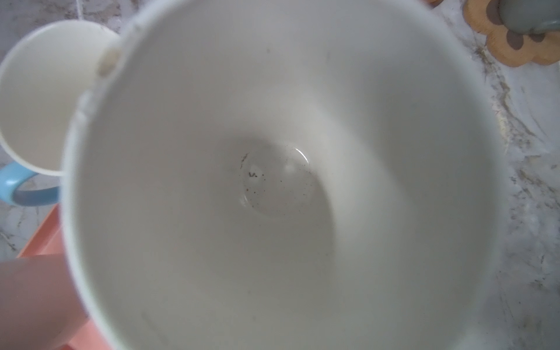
**Which is farther away in this picture, the point at (62, 305) or the point at (43, 134)?**
the point at (62, 305)

**Which is farther away in this picture, the point at (60, 271) or the point at (50, 144)?**
the point at (60, 271)

**Which is farther away in this picture, the point at (73, 38) or the point at (507, 40)?**
the point at (507, 40)

**Can you estimate how far the point at (73, 38) is from the point at (50, 144)? A rough figure will do.**
6 cm

**The point at (43, 134) from the point at (62, 305), distance? A rough figure will do.**
12 cm

**From this vantage point, how far off is the point at (51, 150)? A rough figure will do.**
12 cm

